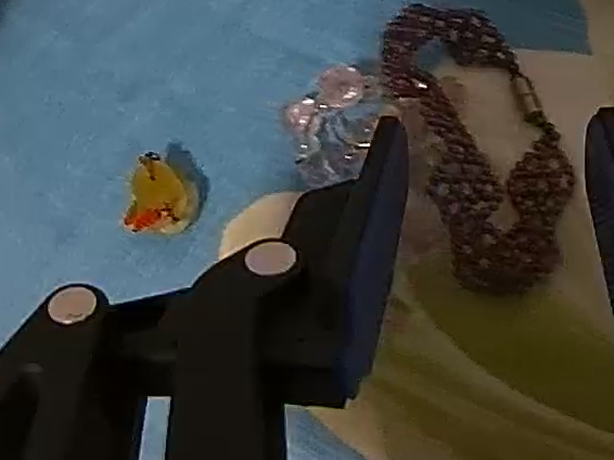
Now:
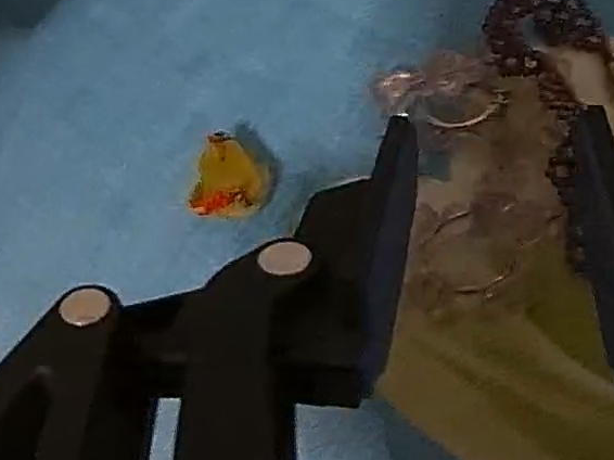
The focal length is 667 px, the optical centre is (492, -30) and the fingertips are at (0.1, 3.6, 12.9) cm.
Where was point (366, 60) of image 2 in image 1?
[289, 80]
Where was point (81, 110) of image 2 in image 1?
[26, 135]
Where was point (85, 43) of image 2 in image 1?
[30, 72]
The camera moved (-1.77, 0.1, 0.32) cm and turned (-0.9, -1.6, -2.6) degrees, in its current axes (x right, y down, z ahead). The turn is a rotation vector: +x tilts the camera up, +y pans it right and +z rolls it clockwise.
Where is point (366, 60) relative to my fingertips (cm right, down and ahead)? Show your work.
Match in image 1: (289, 80)
Lens distortion: too large to triangulate
Estimated depth ≈ 15.9 cm
Right of the camera = (x − centre x) × depth ÷ focal length = (366 − 492) × 15.9 ÷ 667 = -3.0 cm
Down from the camera = (y − centre y) × depth ÷ focal length = (60 − (-30)) × 15.9 ÷ 667 = 2.1 cm
Offset = (right, down, depth) − fingertips = (-3.0, 2.1, 15.9) − (0.1, 3.6, 12.9) = (-3.1, -1.5, 3.0) cm
Between the fingers? no
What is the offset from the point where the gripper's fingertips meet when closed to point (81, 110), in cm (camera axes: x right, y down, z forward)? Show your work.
Match in image 1: (26, 135)
Lens distortion: too large to triangulate
Estimated depth ≈ 15.5 cm
Right of the camera ≈ -11.3 cm
Down from the camera ≈ 3.8 cm
Offset = (right, down, depth) − fingertips = (-11.3, 3.8, 15.5) − (0.1, 3.6, 12.9) = (-11.4, 0.2, 2.6) cm
Between the fingers? no
